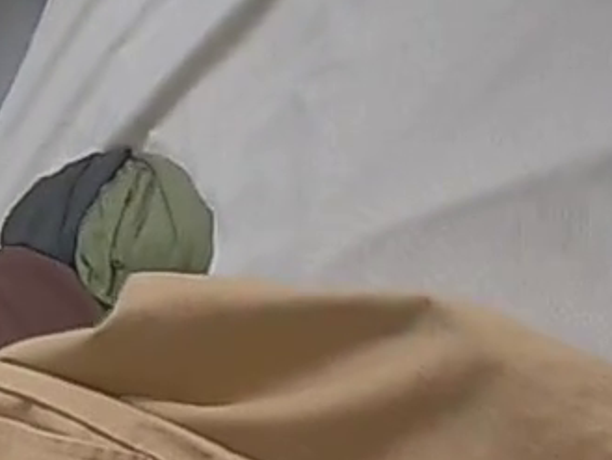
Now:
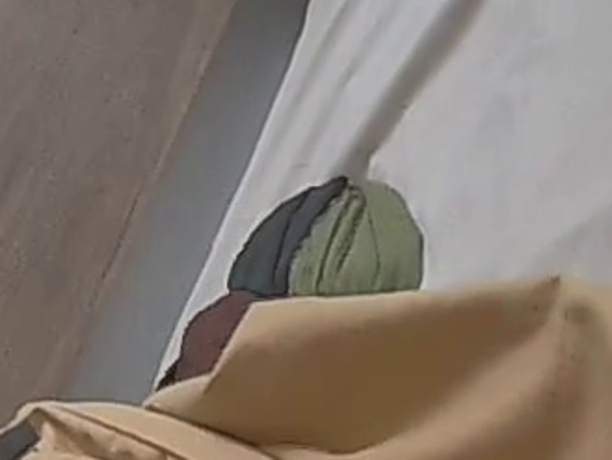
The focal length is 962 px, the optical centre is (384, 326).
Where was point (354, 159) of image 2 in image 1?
[133, 129]
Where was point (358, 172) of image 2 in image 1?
[139, 143]
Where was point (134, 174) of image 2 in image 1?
out of view
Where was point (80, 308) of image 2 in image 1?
out of view
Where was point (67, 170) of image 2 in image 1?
out of view
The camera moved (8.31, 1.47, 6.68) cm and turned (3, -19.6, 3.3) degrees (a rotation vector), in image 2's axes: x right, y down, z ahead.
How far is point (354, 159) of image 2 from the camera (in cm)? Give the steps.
In image 1: (133, 129)
Lens distortion: too large to triangulate
Depth by eye ≈ 74.8 cm
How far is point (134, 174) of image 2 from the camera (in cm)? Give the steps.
In image 1: out of view, so can't triangulate
Depth by eye ≈ 116.3 cm
